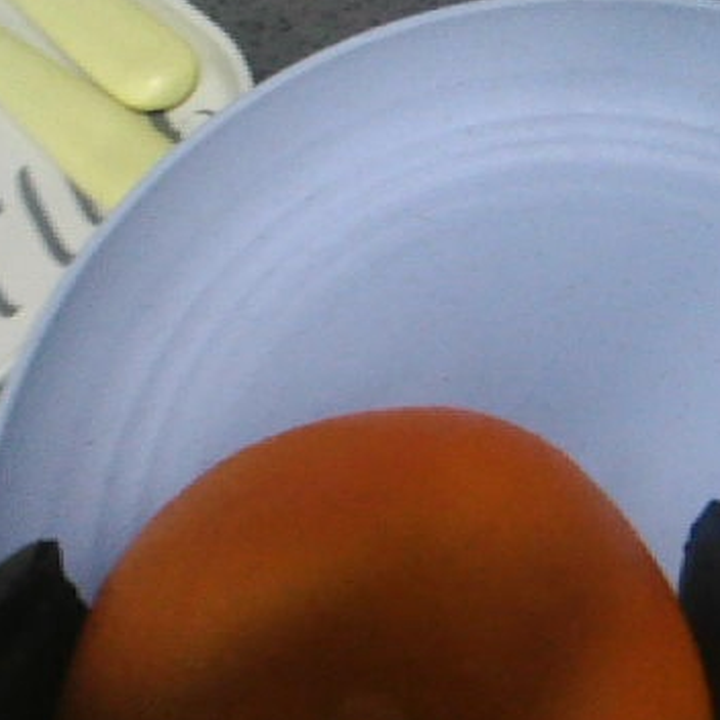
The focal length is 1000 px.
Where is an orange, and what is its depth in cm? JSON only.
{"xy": [387, 696], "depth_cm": 8.9}
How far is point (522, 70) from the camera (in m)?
0.216
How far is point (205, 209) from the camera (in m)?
0.204
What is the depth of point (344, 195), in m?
0.215
